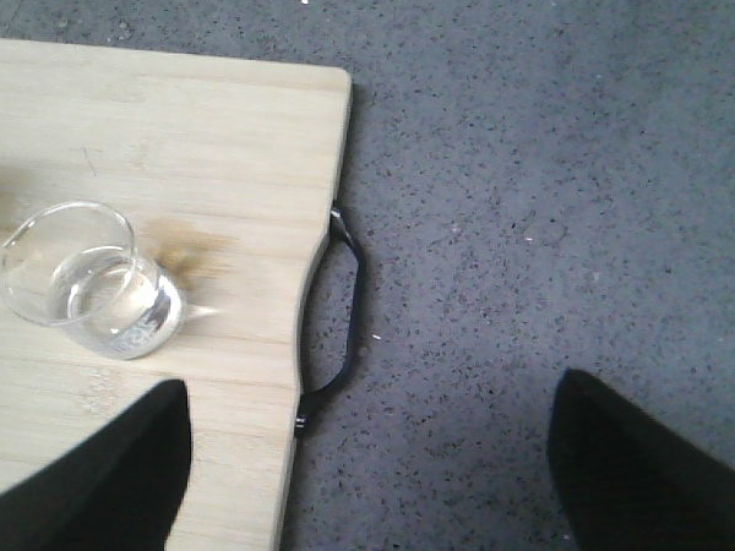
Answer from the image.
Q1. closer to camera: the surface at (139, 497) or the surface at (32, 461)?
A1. Should be the surface at (139, 497).

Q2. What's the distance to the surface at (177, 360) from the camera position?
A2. Looks like 26.3 centimetres.

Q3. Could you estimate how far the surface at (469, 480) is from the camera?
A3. 25.8 centimetres from the camera.

